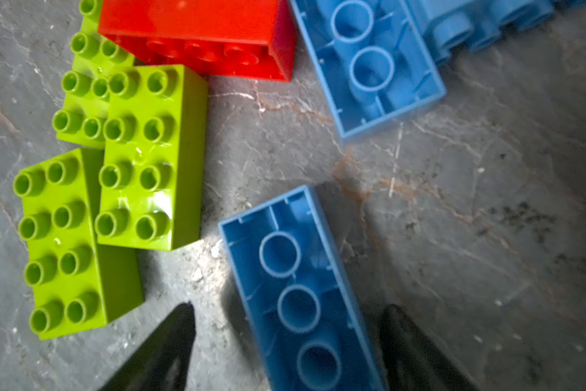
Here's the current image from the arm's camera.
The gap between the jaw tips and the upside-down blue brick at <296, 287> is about 1.7 centimetres.
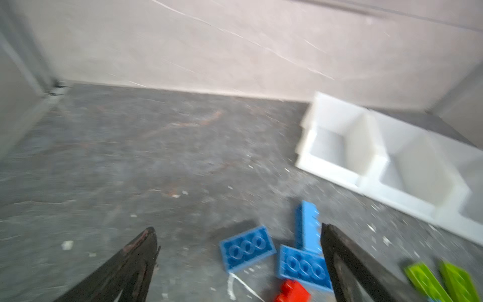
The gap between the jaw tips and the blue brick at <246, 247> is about 14.5 centimetres.
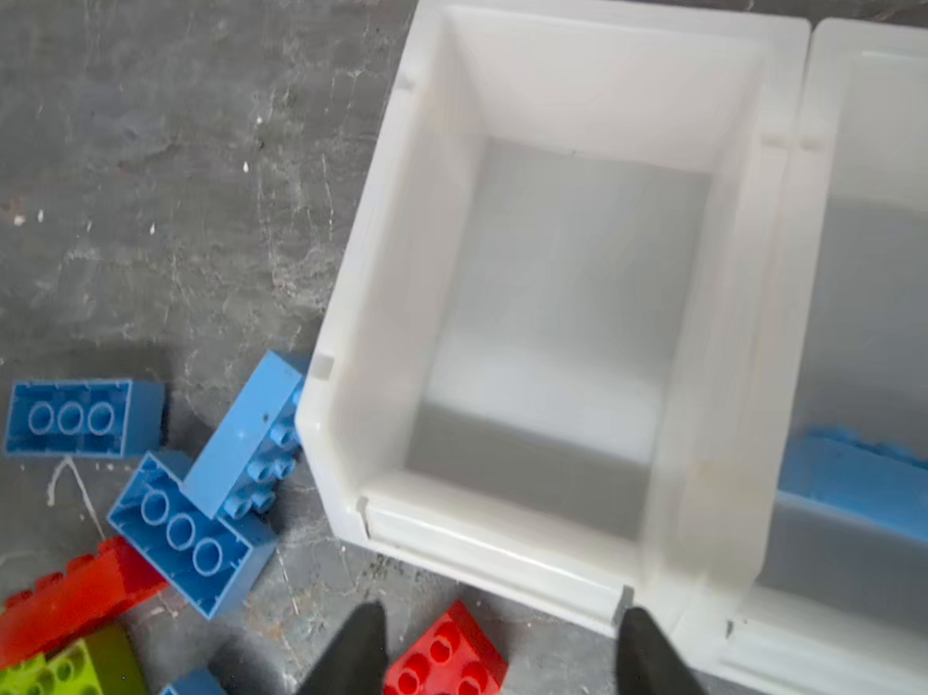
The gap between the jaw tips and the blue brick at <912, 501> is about 14.3 centimetres.
